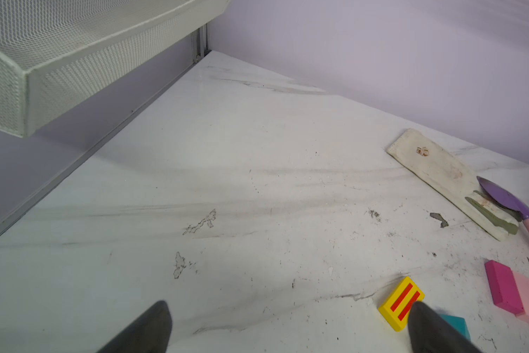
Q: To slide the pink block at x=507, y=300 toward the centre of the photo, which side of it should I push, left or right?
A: right
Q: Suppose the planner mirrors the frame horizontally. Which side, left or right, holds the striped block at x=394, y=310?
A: left
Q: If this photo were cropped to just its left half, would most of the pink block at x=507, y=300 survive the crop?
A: no
